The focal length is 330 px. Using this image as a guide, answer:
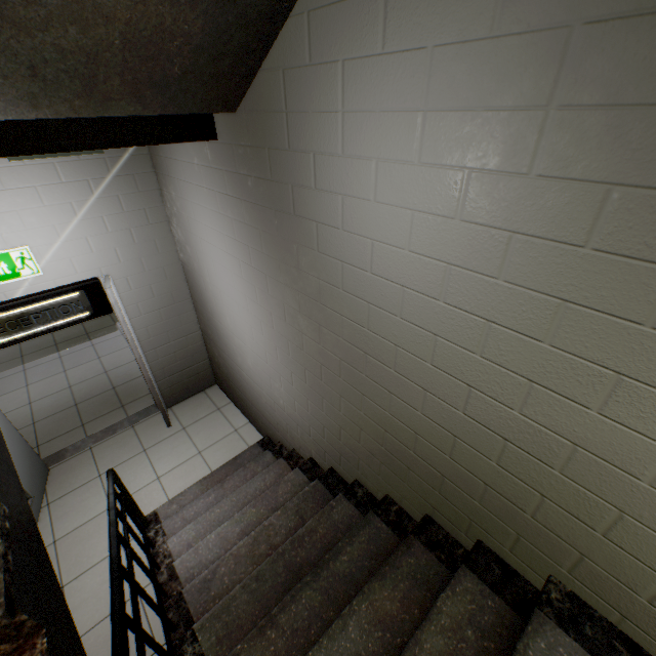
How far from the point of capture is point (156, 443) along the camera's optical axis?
4.20 metres

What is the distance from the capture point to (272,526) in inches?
98.6

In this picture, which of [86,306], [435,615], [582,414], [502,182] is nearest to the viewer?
[502,182]

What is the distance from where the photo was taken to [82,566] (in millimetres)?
3076

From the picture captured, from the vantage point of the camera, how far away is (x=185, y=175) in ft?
9.37

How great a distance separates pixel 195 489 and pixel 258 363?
5.11 ft

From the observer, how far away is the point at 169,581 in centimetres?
237

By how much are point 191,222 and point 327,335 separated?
6.60ft

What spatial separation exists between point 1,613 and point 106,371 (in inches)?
217

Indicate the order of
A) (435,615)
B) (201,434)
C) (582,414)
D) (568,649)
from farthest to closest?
(201,434) > (435,615) > (568,649) > (582,414)

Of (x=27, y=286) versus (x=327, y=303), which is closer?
(x=327, y=303)

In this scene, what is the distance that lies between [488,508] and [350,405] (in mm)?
968

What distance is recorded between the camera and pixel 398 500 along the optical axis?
2.26 meters

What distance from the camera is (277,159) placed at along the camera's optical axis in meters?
1.81

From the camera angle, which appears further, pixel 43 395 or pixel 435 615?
pixel 43 395

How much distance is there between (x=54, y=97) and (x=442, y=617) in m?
2.80

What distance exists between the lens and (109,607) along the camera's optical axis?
282 centimetres

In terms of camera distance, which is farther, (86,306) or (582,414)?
(86,306)

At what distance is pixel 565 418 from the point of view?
3.79 feet

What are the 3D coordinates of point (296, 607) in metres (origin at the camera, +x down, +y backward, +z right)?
(1.55, -1.82, -0.17)

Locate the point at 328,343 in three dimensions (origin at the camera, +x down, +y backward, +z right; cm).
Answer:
(10, -215, 0)

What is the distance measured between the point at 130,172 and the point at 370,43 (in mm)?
3038

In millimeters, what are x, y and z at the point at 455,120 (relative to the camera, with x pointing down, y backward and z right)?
(-663, -1048, 408)
